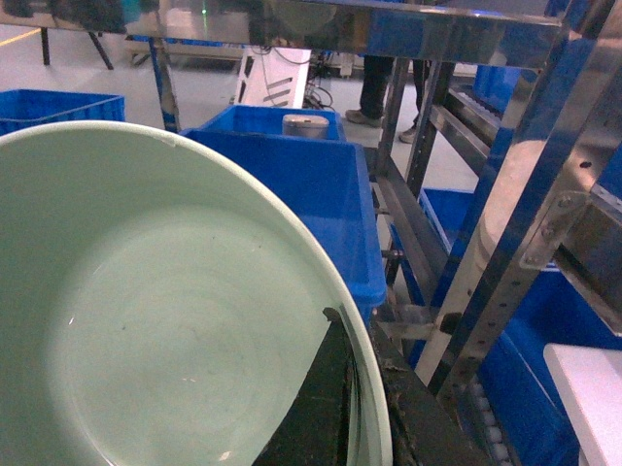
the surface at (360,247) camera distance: 18.9in
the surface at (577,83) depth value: 14.7in
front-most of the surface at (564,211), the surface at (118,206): the surface at (118,206)
